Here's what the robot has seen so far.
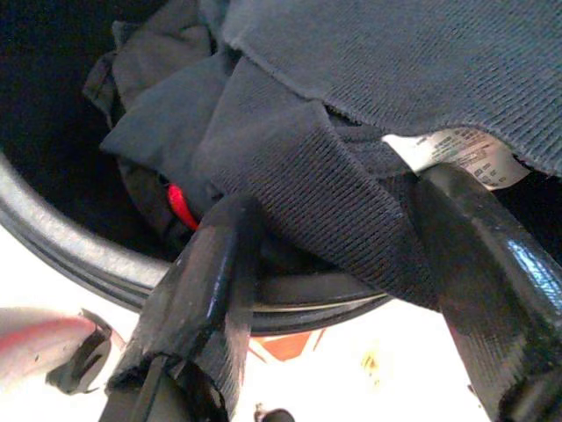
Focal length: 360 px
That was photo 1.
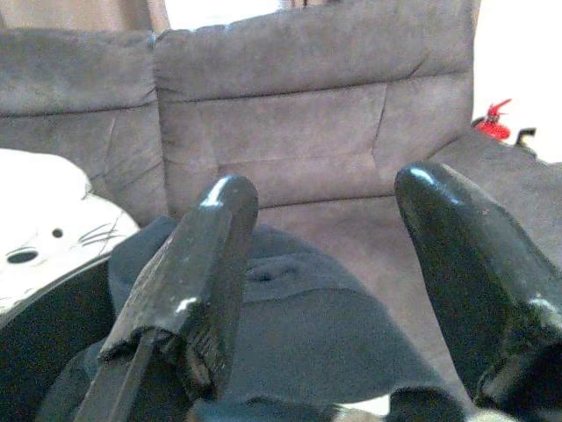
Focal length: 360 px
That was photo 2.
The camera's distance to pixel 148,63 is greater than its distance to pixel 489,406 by 88.9 centimetres.
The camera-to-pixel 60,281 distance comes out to 32.7 centimetres.
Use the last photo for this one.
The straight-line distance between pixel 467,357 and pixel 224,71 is 96.3 centimetres.
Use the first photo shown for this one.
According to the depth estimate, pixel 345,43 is 11.7 centimetres from the camera.
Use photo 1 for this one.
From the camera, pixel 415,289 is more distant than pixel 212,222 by 2.1 centimetres.
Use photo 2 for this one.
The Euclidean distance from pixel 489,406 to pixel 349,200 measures 92.2 centimetres.
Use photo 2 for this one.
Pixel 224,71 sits 93.1 centimetres from the camera.
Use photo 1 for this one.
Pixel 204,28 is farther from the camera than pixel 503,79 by 16.7 centimetres.
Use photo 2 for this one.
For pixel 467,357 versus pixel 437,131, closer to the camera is pixel 467,357.
